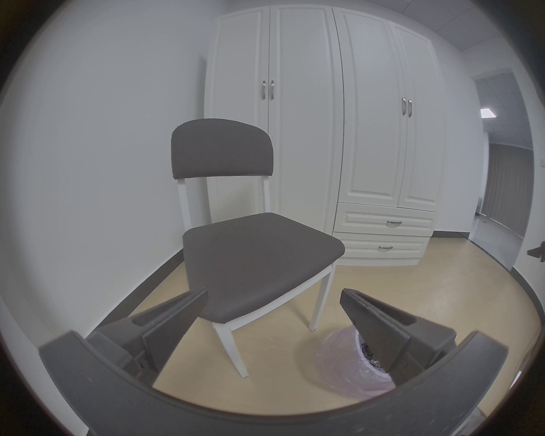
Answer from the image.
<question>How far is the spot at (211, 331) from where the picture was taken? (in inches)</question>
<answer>20.0</answer>
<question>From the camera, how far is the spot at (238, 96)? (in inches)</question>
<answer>26.0</answer>
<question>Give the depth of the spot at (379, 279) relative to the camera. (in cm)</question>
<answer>77.8</answer>
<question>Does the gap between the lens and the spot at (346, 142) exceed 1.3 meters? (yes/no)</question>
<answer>No.</answer>
